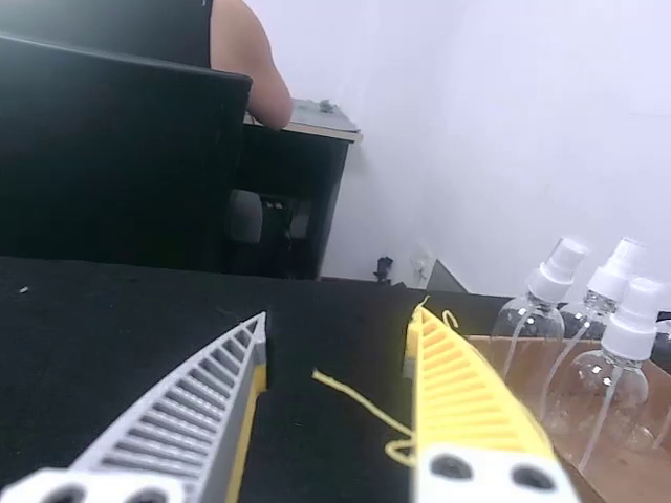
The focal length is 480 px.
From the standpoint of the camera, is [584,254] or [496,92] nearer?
[584,254]

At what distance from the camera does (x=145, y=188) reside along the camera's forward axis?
27.97 inches

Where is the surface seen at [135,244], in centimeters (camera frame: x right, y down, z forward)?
(-29.6, -0.2, 75.8)

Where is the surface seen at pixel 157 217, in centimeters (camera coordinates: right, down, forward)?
(-25.6, -4.5, 74.2)

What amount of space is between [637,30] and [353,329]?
77.3 centimetres

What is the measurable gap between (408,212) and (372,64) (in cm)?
50.8

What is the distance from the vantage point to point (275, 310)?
0.442 metres

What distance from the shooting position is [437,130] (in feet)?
4.817

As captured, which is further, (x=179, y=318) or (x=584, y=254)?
(x=179, y=318)

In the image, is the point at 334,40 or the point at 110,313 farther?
the point at 334,40

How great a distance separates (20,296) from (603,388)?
1.390 feet

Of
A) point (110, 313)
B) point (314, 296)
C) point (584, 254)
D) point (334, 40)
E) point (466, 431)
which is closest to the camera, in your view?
point (466, 431)

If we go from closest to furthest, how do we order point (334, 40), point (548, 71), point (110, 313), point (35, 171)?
1. point (110, 313)
2. point (35, 171)
3. point (548, 71)
4. point (334, 40)

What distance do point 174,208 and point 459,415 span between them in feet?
2.310

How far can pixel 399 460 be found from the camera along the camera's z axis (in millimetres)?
303

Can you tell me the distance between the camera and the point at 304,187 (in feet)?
5.542

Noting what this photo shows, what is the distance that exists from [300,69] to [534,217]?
1.013m

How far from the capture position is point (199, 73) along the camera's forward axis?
0.637 m

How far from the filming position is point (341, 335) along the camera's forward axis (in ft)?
1.392

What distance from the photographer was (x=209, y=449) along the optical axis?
0.085 m

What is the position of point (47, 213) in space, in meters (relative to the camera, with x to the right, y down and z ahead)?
(-0.400, -0.048, 0.696)

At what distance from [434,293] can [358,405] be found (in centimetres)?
22.5

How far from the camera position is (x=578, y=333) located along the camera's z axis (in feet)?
1.053
